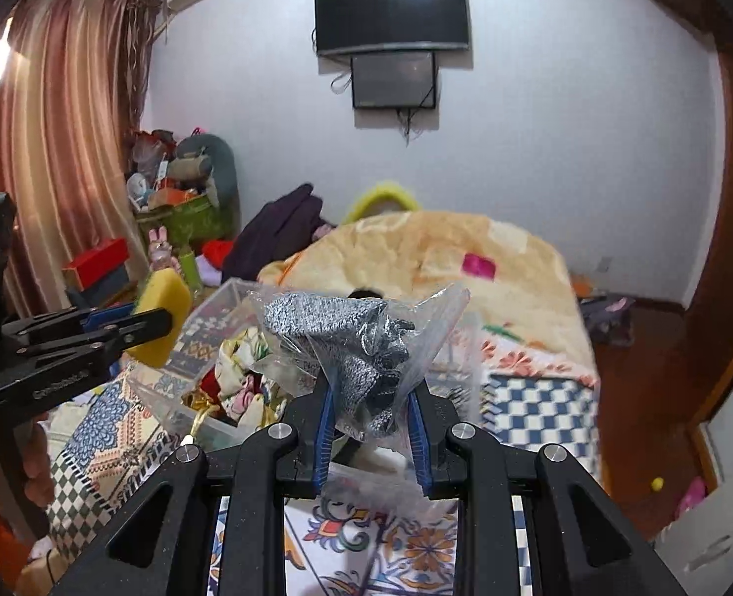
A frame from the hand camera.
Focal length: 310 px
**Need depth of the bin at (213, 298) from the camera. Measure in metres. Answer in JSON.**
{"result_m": 0.280}

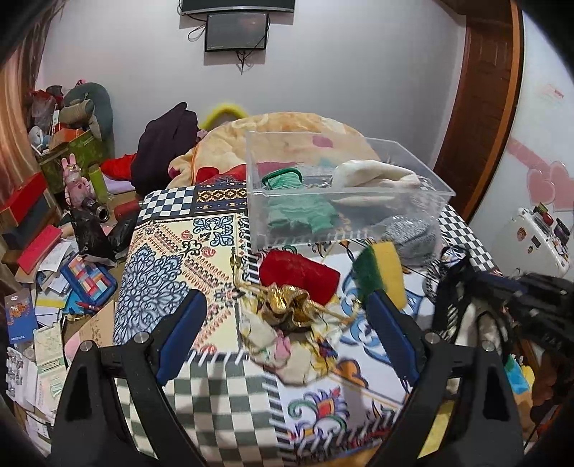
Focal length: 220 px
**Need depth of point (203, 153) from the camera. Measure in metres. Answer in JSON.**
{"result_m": 0.676}

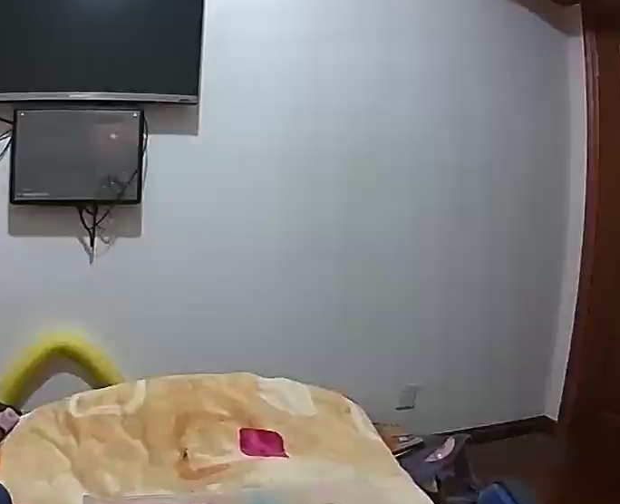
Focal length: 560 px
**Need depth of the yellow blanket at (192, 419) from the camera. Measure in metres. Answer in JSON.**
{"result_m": 0.952}

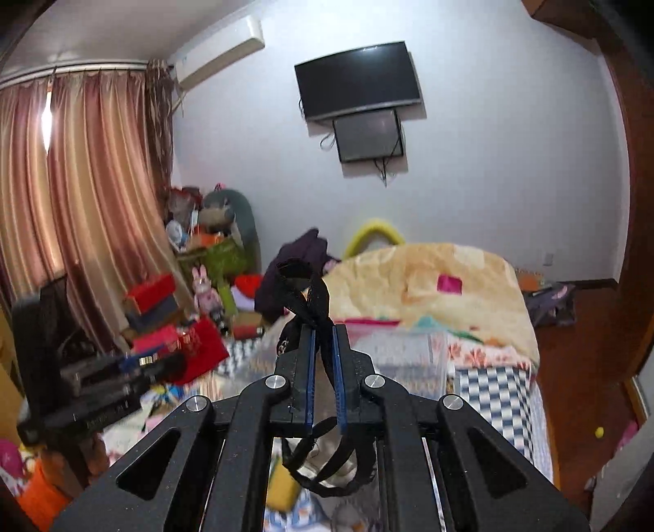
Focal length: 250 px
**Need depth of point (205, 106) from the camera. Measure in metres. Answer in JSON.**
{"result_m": 1.610}

